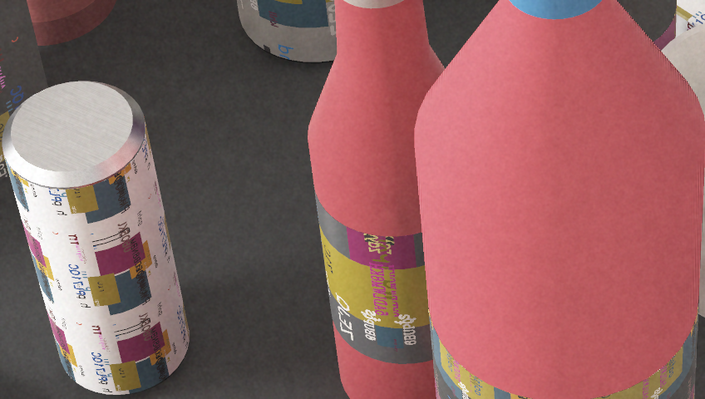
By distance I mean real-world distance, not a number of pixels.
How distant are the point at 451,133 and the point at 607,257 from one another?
58 millimetres

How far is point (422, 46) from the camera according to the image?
2.727 ft

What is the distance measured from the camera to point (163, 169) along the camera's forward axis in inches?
41.61

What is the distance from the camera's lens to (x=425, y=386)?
3.080 ft

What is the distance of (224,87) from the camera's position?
3.564 feet

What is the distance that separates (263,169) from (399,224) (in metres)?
0.195

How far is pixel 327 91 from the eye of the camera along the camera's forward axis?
85.3 centimetres

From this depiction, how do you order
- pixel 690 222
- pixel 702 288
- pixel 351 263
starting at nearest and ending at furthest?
pixel 690 222, pixel 351 263, pixel 702 288

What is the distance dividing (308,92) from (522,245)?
37.7 centimetres

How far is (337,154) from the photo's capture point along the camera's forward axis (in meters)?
0.855

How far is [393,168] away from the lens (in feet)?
2.784

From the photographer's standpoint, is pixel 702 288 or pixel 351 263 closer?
pixel 351 263

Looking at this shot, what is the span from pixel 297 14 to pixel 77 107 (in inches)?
7.41

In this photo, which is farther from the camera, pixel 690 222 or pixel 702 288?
pixel 702 288

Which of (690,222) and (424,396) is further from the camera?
(424,396)

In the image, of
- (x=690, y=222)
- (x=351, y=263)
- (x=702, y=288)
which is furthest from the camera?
(x=702, y=288)

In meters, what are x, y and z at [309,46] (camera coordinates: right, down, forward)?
(-0.019, -0.068, 1.078)

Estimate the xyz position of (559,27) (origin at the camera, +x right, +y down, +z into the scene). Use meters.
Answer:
(0.058, -0.048, 0.684)

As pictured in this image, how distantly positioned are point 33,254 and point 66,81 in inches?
7.29

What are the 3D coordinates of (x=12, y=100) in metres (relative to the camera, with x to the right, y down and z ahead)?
(-0.144, -0.042, 1.035)

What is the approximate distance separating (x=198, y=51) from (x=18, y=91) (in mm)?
101

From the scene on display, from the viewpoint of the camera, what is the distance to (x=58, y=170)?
0.879 meters

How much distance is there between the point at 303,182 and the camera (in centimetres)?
104.6
